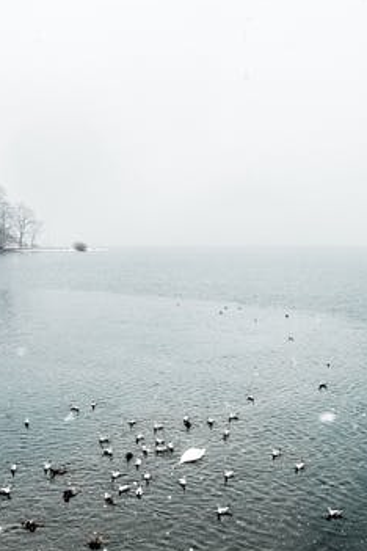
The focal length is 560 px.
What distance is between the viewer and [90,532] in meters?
27.6

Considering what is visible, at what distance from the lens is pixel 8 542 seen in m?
26.3

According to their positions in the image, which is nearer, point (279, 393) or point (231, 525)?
point (231, 525)

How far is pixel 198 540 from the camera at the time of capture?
2719cm

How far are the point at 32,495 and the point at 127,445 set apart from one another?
9.18 metres

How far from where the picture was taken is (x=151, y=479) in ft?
111

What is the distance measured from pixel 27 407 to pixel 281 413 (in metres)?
21.7

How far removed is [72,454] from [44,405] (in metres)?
10.8

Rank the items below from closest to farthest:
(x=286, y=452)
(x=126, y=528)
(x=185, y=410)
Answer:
1. (x=126, y=528)
2. (x=286, y=452)
3. (x=185, y=410)

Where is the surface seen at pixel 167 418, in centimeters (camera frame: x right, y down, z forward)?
(-137, 1175, 4482)

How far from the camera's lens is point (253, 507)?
101ft

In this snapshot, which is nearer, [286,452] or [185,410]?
[286,452]

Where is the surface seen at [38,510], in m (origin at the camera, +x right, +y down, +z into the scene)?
(-8.11, 13.05, 29.50)

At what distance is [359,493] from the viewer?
32616 mm

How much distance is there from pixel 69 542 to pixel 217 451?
1459cm

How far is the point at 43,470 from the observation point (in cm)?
3454

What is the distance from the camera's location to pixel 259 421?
4488 cm

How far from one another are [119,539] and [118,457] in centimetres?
1000

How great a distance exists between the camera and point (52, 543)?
86.8 feet

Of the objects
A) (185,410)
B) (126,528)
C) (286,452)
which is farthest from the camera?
(185,410)

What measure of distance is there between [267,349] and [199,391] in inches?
883

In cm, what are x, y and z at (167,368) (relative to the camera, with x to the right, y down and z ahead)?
(-183, 1030, 6104)
